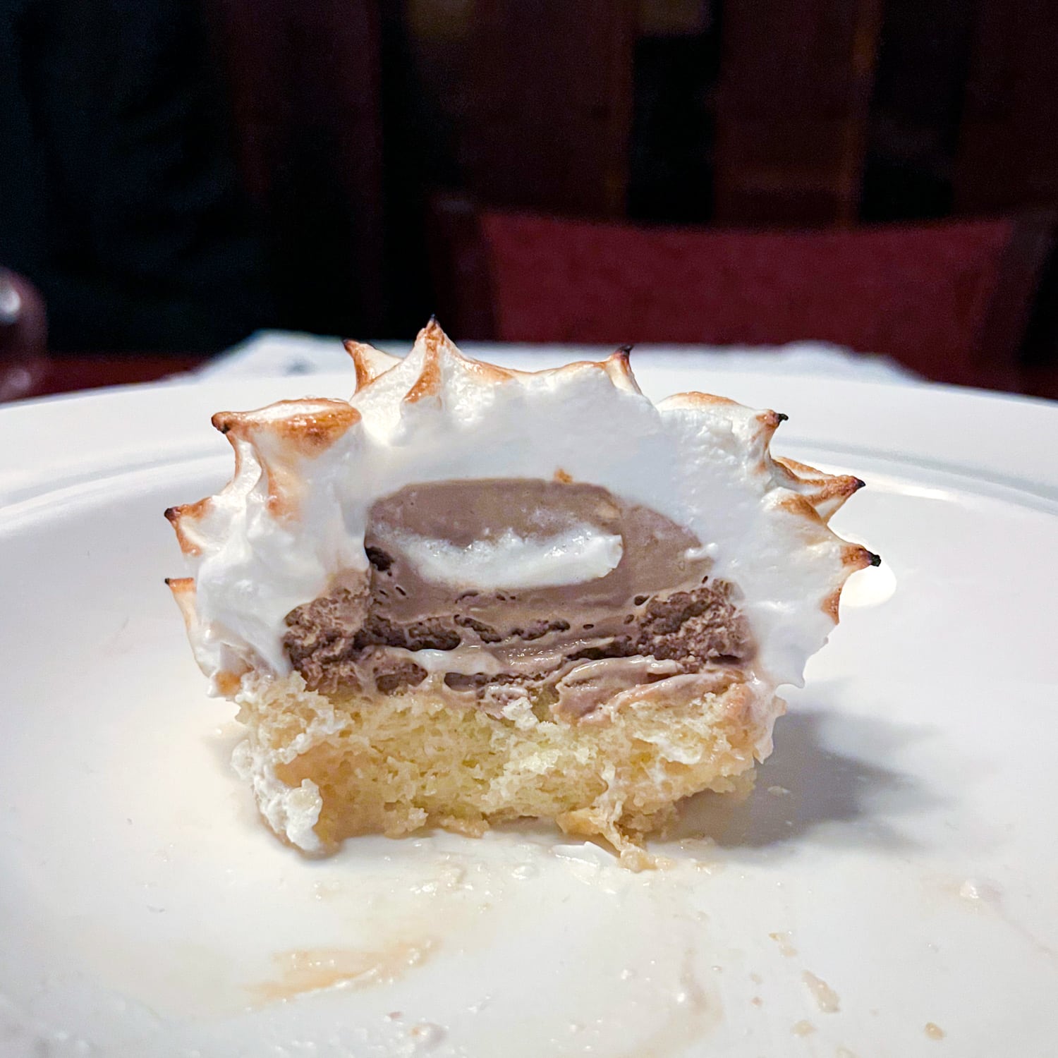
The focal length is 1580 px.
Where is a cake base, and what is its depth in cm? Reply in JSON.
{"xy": [492, 762], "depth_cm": 22.6}
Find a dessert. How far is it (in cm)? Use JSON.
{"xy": [505, 596], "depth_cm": 22.2}
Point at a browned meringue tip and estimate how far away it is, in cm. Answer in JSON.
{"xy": [292, 423], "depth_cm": 20.6}
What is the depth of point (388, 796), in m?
0.225
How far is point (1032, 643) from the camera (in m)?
0.257
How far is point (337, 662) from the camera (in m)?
0.220
